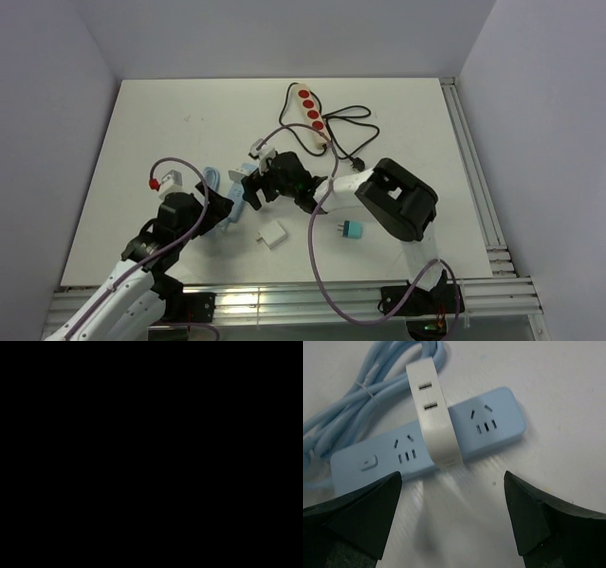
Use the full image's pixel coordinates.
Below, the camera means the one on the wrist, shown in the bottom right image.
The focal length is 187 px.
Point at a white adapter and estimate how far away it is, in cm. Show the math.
Pixel: (436, 431)
Endpoints: (418, 418), (447, 409)
Size in the image = sqrt((447 - 418)^2 + (418 - 409)^2) = 30 px
Physical size ≈ 1.6 cm
Depth = focal length * physical size / size in the image = 187 * 1.6 / 30 = 10.0 cm
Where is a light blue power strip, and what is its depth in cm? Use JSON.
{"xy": [492, 428], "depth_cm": 14.7}
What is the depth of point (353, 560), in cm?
8.5
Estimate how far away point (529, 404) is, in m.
0.174
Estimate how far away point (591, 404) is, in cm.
16.4
